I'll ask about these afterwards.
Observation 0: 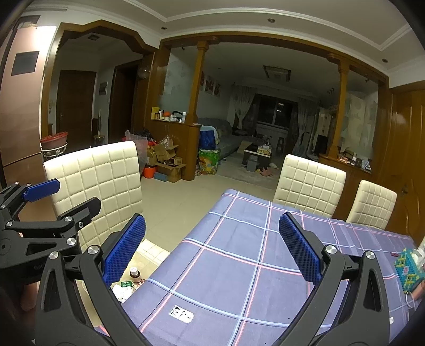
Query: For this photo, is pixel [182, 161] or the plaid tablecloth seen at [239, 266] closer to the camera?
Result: The plaid tablecloth seen at [239, 266]
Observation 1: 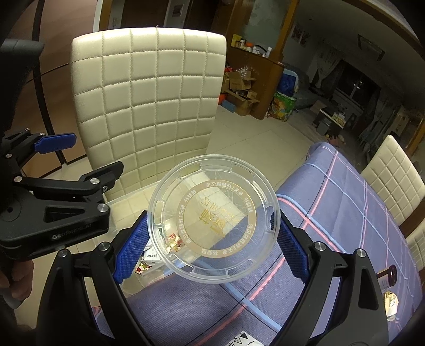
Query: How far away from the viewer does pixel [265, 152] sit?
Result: 168 cm
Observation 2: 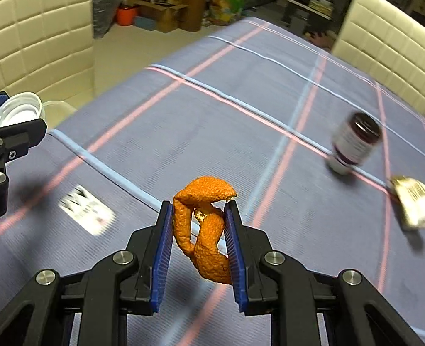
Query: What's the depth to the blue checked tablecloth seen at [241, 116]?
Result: 29 cm
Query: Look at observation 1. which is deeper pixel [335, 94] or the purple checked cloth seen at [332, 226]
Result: Pixel [335, 94]
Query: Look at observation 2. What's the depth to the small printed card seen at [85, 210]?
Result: 18 cm
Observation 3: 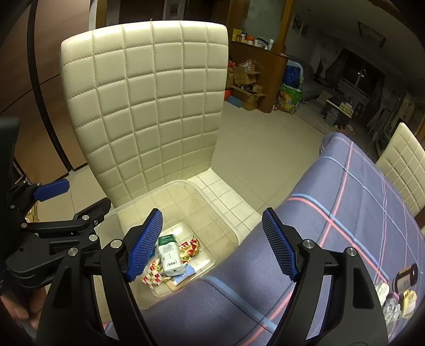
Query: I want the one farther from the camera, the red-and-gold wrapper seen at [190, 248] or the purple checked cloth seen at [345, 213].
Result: The red-and-gold wrapper
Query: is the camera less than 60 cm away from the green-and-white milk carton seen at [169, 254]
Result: Yes
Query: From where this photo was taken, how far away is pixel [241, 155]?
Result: 143 cm
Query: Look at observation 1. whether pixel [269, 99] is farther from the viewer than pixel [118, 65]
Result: Yes
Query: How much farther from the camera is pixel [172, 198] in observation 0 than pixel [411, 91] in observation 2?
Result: 143 cm
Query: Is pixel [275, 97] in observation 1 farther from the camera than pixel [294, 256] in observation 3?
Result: Yes
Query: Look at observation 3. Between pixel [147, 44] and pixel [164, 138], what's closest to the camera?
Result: Pixel [147, 44]
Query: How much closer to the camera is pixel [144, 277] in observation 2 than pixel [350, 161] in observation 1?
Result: 218 cm
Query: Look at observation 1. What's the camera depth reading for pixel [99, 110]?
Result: 26 cm
